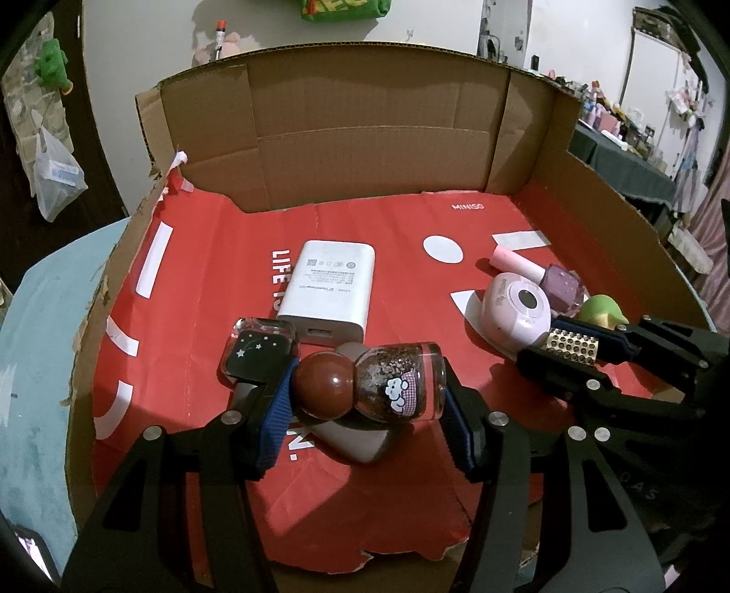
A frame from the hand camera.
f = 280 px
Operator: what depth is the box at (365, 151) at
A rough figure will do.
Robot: 21 centimeters
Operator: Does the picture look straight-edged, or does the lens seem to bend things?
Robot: Curved by a wide-angle lens
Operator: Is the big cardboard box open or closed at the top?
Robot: Open
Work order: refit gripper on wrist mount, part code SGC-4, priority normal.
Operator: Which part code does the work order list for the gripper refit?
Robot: SGC-4
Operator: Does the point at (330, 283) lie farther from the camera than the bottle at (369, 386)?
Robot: yes
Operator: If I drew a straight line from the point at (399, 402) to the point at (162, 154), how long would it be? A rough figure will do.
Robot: 21 centimeters
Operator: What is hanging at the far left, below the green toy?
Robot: A white plastic bag
